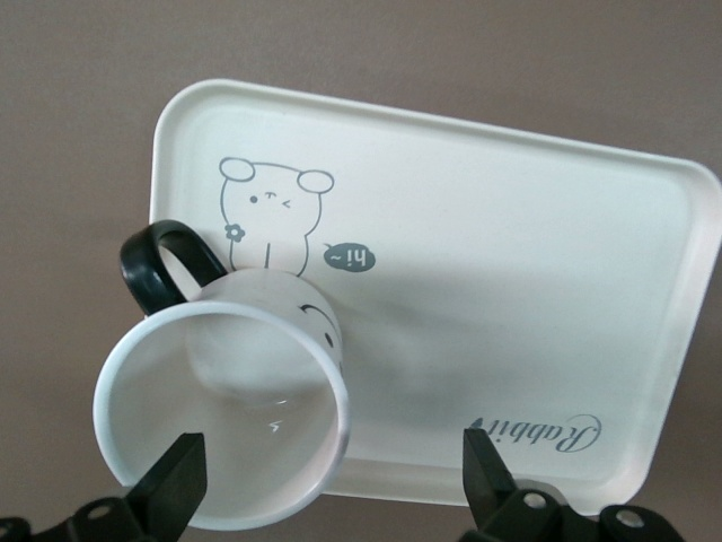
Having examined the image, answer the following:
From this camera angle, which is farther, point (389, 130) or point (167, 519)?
point (389, 130)

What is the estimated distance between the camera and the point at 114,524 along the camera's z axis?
0.098 meters

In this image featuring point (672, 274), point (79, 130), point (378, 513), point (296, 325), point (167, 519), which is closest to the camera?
point (167, 519)

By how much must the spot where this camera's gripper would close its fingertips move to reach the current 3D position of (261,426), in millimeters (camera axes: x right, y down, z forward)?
(-46, 20, 73)

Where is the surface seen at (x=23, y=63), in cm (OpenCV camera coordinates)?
(-16.6, -10.3, 21.2)

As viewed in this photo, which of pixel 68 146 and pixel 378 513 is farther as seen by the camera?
pixel 378 513

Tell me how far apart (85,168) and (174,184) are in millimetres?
46

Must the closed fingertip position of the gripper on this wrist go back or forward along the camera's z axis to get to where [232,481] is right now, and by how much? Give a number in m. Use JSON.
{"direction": "forward", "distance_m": 0.031}

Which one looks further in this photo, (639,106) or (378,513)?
(378,513)

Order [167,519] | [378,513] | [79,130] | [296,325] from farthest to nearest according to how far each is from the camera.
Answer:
1. [378,513]
2. [79,130]
3. [296,325]
4. [167,519]

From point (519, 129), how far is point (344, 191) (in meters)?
0.099

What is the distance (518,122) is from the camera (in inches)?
9.14

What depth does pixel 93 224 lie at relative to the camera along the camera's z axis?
0.229m

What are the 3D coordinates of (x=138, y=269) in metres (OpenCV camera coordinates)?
(-0.084, -0.003, 0.162)

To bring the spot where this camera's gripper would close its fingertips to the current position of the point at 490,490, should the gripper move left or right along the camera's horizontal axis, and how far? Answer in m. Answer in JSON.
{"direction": "right", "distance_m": 0.044}

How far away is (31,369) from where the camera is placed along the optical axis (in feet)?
0.796

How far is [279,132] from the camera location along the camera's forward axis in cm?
22.4

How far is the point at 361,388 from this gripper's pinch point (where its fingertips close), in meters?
0.092

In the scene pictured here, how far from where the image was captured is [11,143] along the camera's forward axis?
0.718ft

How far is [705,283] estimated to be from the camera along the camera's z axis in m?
0.254

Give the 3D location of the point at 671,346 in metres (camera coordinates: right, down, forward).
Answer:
(0.186, 0.042, 0.263)

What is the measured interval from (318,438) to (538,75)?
21.5 cm

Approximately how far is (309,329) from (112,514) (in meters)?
0.083

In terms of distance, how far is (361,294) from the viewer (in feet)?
0.803

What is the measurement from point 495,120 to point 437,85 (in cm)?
3.6

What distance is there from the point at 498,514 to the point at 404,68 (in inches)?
7.99

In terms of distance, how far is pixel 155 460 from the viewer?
17.8cm
